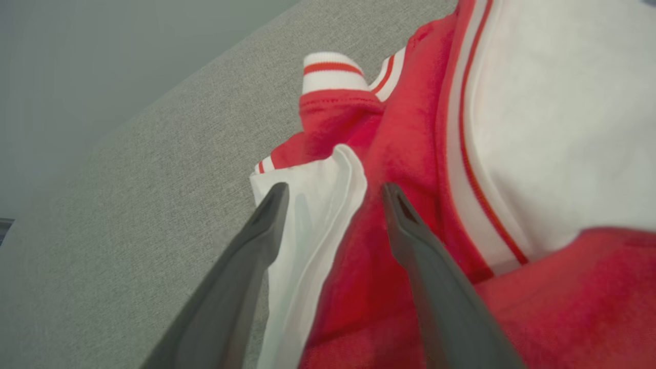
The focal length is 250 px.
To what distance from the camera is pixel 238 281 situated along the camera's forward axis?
0.218 ft

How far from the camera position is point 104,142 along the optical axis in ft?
0.841

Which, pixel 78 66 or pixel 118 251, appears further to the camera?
pixel 78 66

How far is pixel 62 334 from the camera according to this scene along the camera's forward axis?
7.59 inches

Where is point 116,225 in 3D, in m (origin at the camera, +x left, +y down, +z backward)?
(0.182, 0.042, -0.208)

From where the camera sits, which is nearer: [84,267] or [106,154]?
[84,267]

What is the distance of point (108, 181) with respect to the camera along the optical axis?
23.0 cm

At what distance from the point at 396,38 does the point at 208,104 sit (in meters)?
0.171

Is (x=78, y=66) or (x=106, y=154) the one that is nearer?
(x=106, y=154)

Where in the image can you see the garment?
[410, 128]

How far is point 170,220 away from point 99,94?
446 mm

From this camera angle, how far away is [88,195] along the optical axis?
0.232 metres

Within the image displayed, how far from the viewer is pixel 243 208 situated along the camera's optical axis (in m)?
0.179

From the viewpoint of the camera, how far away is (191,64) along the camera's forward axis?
0.451 m

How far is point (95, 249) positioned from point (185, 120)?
0.136 metres

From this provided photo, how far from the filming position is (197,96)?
9.31 inches

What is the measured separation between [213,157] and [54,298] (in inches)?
7.72

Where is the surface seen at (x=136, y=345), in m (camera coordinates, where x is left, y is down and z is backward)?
(0.138, 0.122, -0.171)
